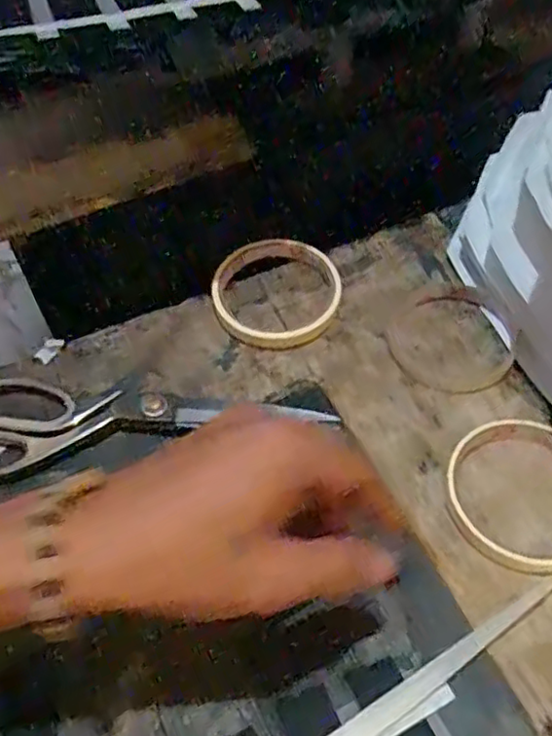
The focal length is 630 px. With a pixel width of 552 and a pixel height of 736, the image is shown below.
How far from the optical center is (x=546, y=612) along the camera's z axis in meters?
0.32

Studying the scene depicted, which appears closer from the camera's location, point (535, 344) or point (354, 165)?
point (535, 344)

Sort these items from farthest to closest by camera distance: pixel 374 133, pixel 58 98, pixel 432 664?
pixel 374 133 > pixel 58 98 > pixel 432 664

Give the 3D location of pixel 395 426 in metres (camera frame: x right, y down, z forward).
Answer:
(0.074, 0.036, 0.394)

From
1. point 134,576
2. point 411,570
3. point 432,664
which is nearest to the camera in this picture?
point 134,576

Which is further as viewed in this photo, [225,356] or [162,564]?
[225,356]

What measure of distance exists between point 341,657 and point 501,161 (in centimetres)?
35.6

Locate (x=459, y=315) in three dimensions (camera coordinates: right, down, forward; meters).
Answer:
(0.126, -0.036, 0.436)

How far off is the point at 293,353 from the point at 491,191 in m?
0.19

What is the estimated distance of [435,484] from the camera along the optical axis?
364mm

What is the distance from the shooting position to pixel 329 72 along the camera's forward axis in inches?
17.12

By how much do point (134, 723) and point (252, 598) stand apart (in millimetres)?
112

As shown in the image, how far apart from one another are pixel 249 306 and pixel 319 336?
0.180 ft

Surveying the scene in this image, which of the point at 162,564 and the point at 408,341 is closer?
the point at 162,564

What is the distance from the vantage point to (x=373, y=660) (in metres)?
0.31

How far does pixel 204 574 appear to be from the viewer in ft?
0.75

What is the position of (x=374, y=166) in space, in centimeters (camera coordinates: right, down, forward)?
(7.9, -16.1, 50.4)

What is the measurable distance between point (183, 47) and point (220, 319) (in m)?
0.17

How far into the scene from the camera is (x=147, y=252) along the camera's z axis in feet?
1.81

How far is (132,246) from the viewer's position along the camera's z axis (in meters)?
0.54

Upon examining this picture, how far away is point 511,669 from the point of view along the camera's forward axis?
30.3 centimetres

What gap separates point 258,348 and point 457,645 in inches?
8.38

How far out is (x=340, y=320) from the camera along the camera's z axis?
1.436 feet
